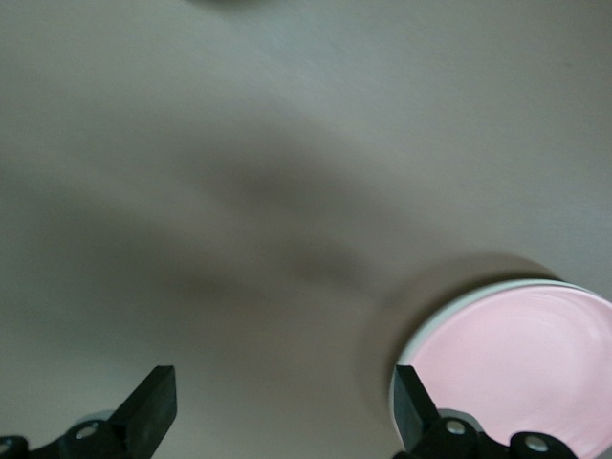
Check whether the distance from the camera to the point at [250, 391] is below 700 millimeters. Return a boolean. True
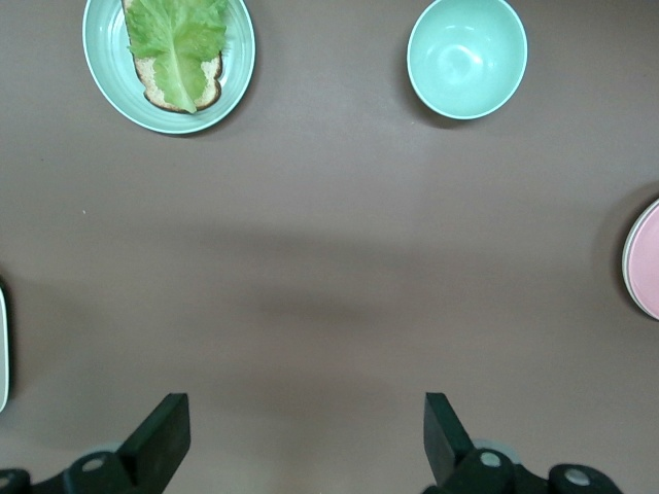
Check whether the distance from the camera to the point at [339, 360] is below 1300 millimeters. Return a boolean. True
